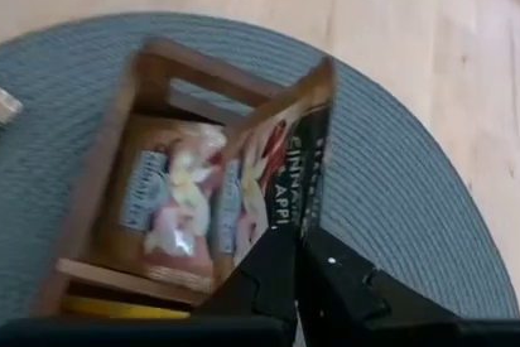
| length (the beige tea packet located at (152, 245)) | 6cm |
